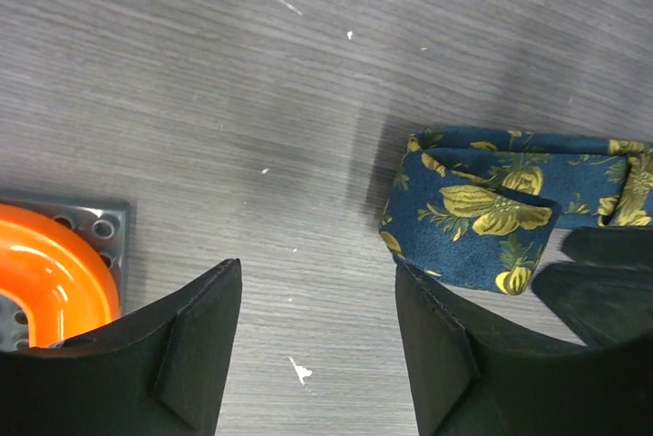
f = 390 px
> What's the lateral misalignment of the orange arch @ (14, 256) relative to the jaws? Report lengths in cm.
About 12.0 cm to the left.
> From the camera, how far is the orange arch @ (14, 256)? Report lengths in cm.
About 15.4 cm from the camera.
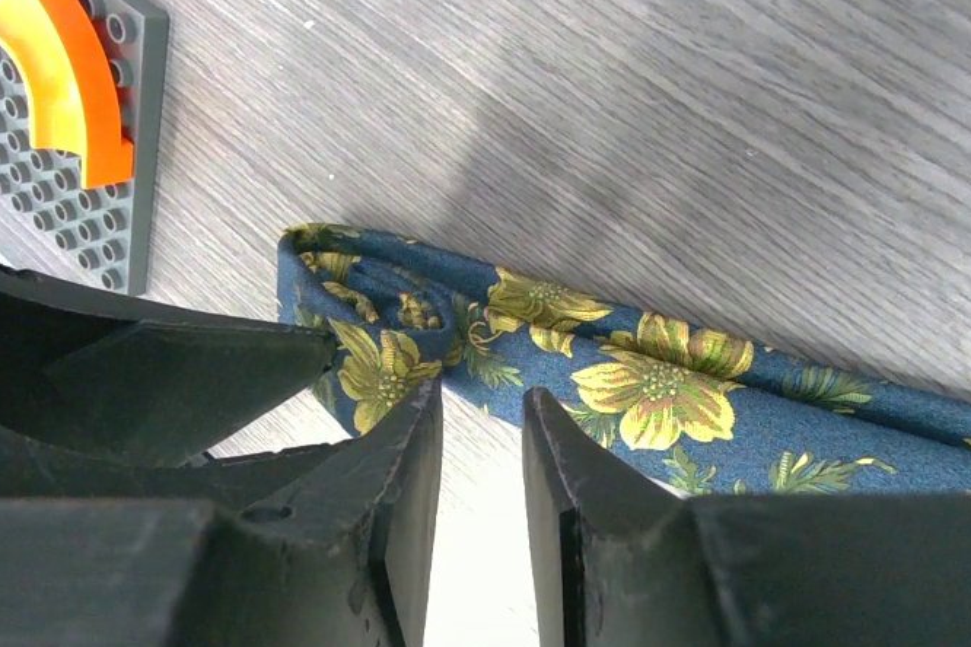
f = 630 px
> What's the lateral misalignment of the orange curve @ (38, 24) relative to the jaws? Report lengths in cm.
About 14.8 cm to the left.
> From the camera, how far is the grey baseplate @ (94, 220)? Report lengths in cm.
About 26.9 cm from the camera.
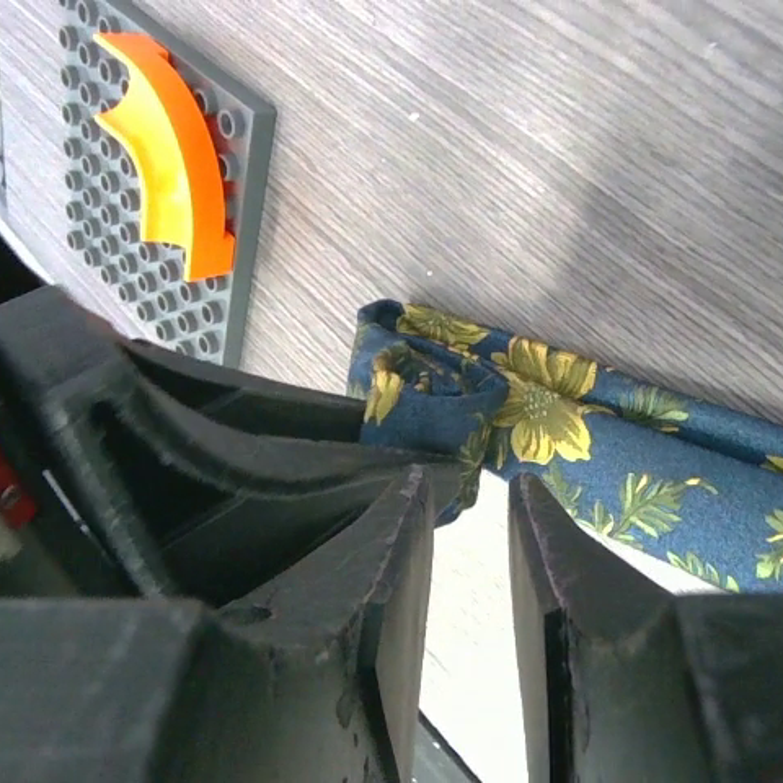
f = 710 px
> What's the lateral misalignment of the grey baseplate @ (190, 314) relative to the jaws? Report lengths in cm.
About 12.1 cm to the left.
> From the camera, how far is the grey baseplate @ (190, 314)? Report lengths in cm.
About 30.0 cm from the camera.
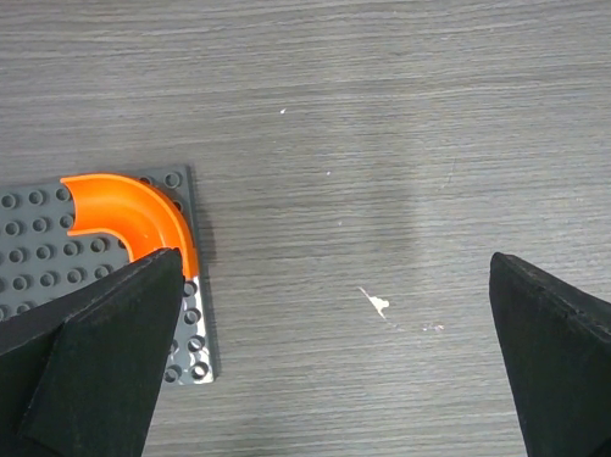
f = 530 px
> What's the lateral misalignment of the grey baseplate @ (40, 265) relative to the jaws? Report lengths in cm.
About 17.2 cm to the left.
> From the camera, how far is the orange arch @ (122, 209)? Report lengths in cm.
About 28.9 cm from the camera.
